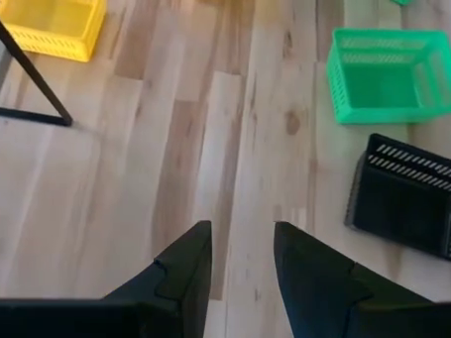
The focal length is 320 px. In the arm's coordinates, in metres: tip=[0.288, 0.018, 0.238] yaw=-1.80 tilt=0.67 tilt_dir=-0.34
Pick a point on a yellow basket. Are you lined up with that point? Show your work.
Yellow basket: pixel (56, 21)
Where the gripper would land, going straight down: (208, 271)
Error right in the picture ≈ -0.205 m
Error up in the picture ≈ 0.317 m
Picture right, in the arm's axes = (cos(yaw), sin(yaw)) = (cos(-1.80), sin(-1.80)) = (-0.227, -0.974)
Picture up, in the arm's axes = (-sin(yaw), cos(yaw)) = (0.974, -0.227)
Move = error right × picture right + error up × picture up = -0.205 × (-0.227, -0.974) + 0.317 × (0.974, -0.227) = (0.355, 0.128) m
New position = tip + move = (0.288, 0.018) + (0.355, 0.128) = (0.643, 0.146) m
Distance to move = √(0.355² + 0.128²) = 0.377 m
Lined up (within 0.02 m)? 0.377 ≥ 0.02, so no
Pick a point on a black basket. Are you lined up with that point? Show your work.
Black basket: pixel (422, 198)
Where the gripper would land, going straight down: (208, 271)
Error right in the picture ≈ 0.268 m
Error up in the picture ≈ 0.089 m
Picture right, in the arm's axes = (cos(yaw), sin(yaw)) = (cos(-1.80), sin(-1.80)) = (-0.227, -0.974)
Picture up, in the arm's axes = (-sin(yaw), cos(yaw)) = (0.974, -0.227)
Move = error right × picture right + error up × picture up = 0.268 × (-0.227, -0.974) + 0.089 × (0.974, -0.227) = (0.026, -0.281) m
New position = tip + move = (0.288, 0.018) + (0.026, -0.281) = (0.314, -0.263) m
Distance to move = √(0.026² + (-0.281)²) = 0.282 m
Lined up (within 0.02 m)? 0.282 ≥ 0.02, so no
